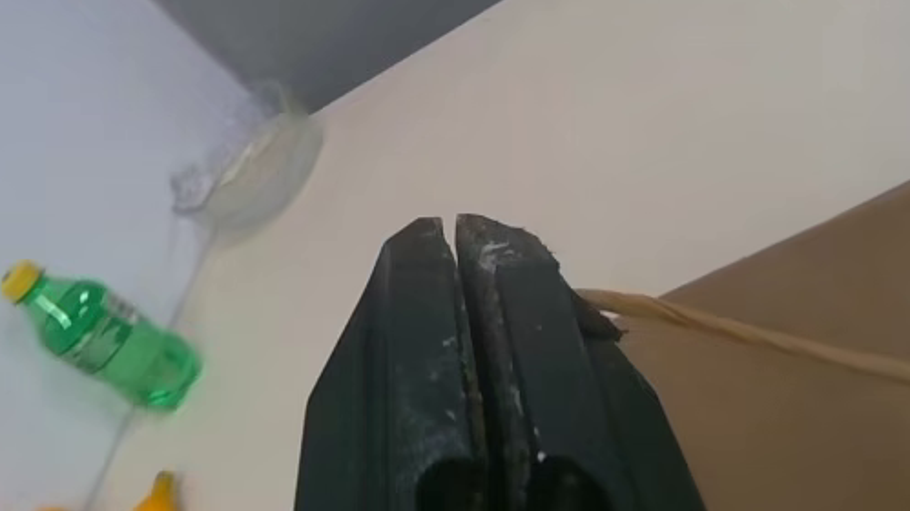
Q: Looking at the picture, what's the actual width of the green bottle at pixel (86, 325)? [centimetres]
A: Around 5.6 cm across.
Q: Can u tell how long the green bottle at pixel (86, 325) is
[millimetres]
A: around 159 mm
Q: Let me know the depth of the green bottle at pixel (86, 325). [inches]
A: Roughly 20.4 in.
